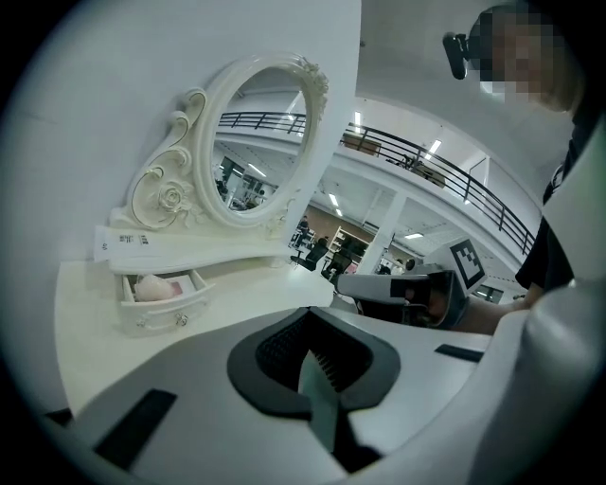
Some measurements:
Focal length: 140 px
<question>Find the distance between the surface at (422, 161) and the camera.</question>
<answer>roughly 2.484 meters</answer>
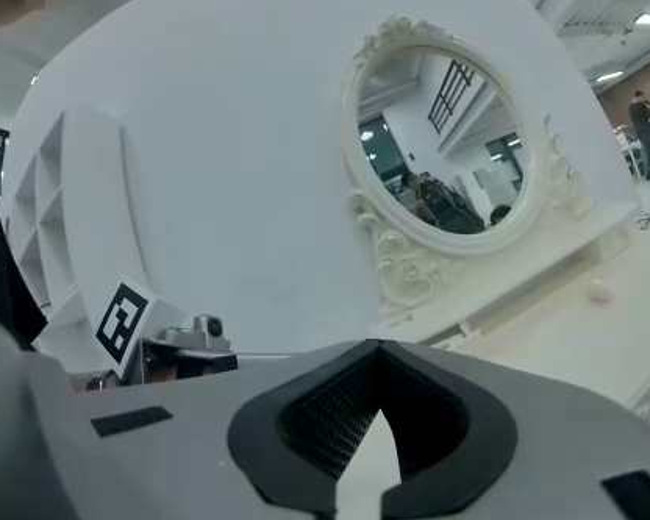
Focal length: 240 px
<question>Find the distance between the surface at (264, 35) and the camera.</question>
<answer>roughly 0.595 meters</answer>
